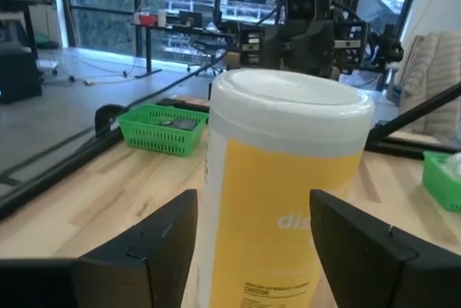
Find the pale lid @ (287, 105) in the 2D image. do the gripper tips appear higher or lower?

Lower.

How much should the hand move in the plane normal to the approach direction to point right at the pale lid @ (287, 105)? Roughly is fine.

2 cm right, 3 cm up.

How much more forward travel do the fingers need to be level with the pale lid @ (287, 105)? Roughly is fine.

Approximately 5 cm.

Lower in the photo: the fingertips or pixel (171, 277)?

Pixel (171, 277).

